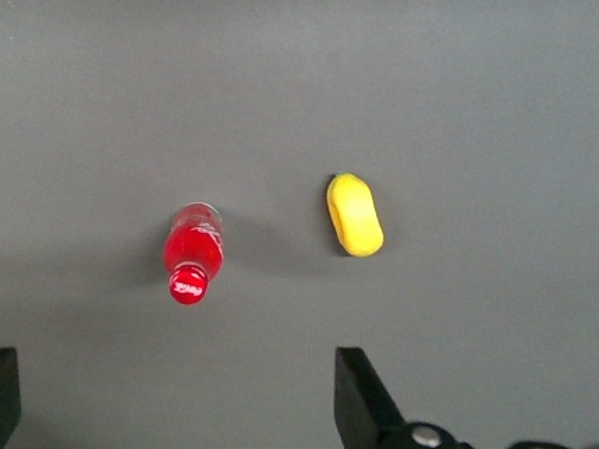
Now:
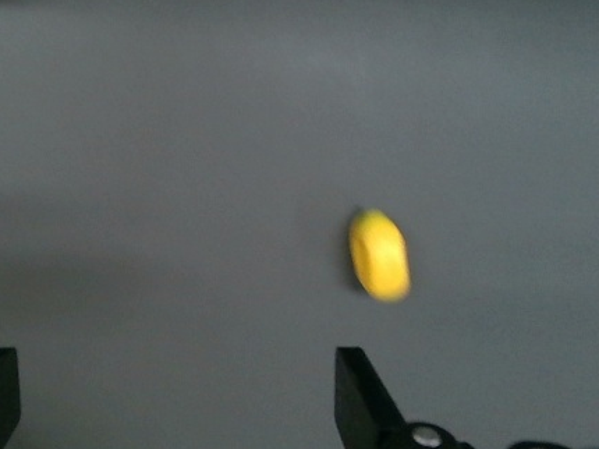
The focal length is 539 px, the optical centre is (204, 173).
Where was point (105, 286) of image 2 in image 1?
[101, 278]
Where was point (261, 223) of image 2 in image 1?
[239, 200]
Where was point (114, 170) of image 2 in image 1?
[94, 168]
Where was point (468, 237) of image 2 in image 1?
[447, 188]
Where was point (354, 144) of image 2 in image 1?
[317, 112]
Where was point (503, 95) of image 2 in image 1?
[458, 43]
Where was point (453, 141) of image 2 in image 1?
[415, 95]
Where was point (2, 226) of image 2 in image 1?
[0, 233]
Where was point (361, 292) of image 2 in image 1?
[347, 254]
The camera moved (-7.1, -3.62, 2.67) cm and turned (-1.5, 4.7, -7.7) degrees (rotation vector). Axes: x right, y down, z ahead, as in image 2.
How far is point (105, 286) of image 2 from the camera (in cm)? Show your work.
Match in image 1: (101, 278)
Lens distortion: small
Without the rotation = (101, 278) rotated by (1.5, -4.7, 7.7) degrees = (43, 247)
Parallax in x = 43 - 105 = -62 px
Pixels from centre = 43 - 204 = -161 px
Depth = (focal length · move right - pixels from centre · move ahead) / parallax = (539 · (-7.1) - (-161) · 2.67) / (-62) = (-3826.9 - (-429.87)) / (-62) = -3397.03 / (-62) = 54.8 cm
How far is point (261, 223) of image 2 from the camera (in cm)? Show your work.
Match in image 1: (239, 200)
Lens distortion: small
Without the rotation = (239, 200) rotated by (1.5, -4.7, 7.7) degrees = (192, 187)
Parallax in x = 192 - 261 = -69 px
Pixels from centre = 192 - 204 = -12 px
Depth = (focal length · move right - pixels from centre · move ahead) / parallax = (539 · (-7.1) - (-12) · 2.67) / (-69) = (-3826.9 - (-32.04)) / (-69) = -3794.86 / (-69) = 55.0 cm
